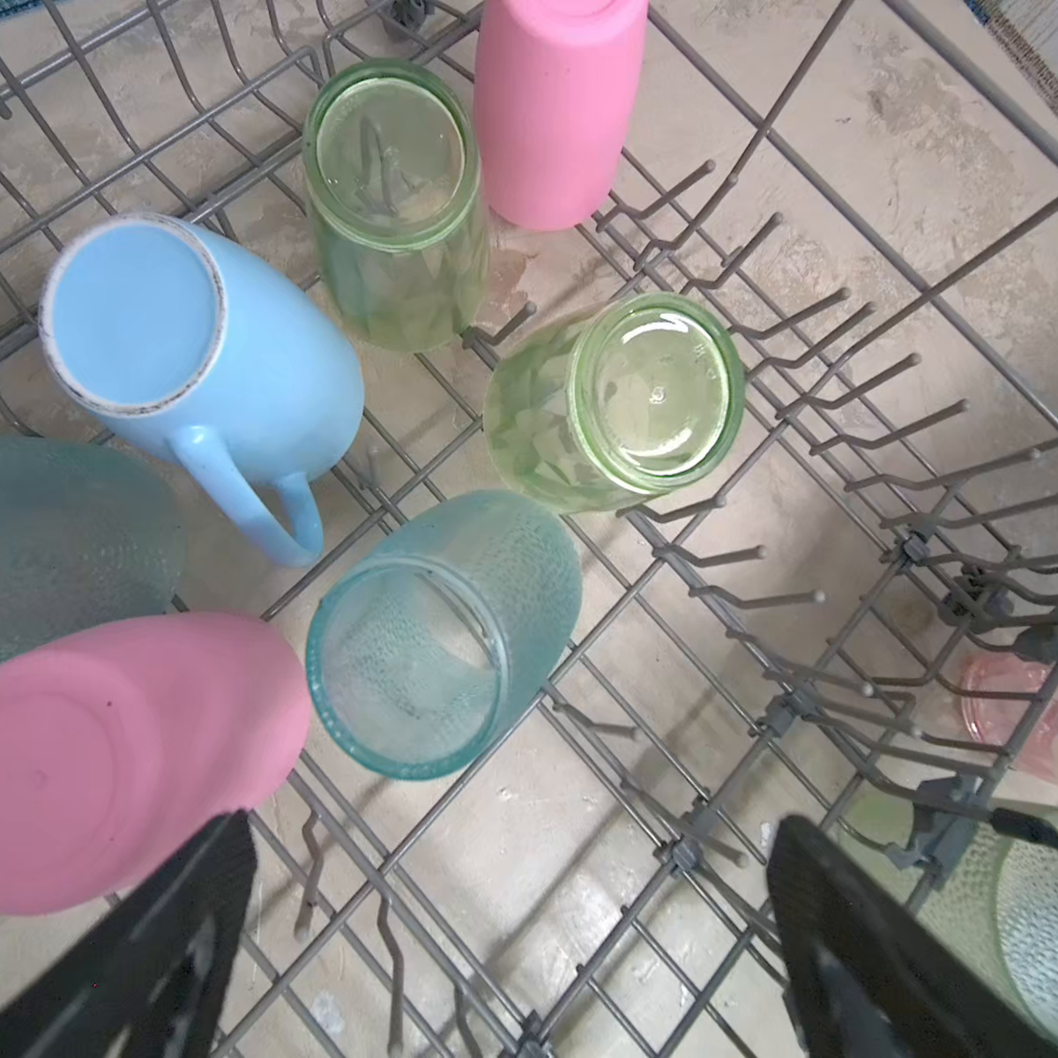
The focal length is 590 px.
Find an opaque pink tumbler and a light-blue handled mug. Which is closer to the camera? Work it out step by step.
Opaque pink tumbler: at (555, 49), depth ~ 22.3 cm
Light-blue handled mug: at (191, 346), depth ~ 17.6 cm
Compare the depths: 17.6 < 22.3
Closer: light-blue handled mug
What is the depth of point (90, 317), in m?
0.176
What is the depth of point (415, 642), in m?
0.156
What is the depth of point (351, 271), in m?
0.230
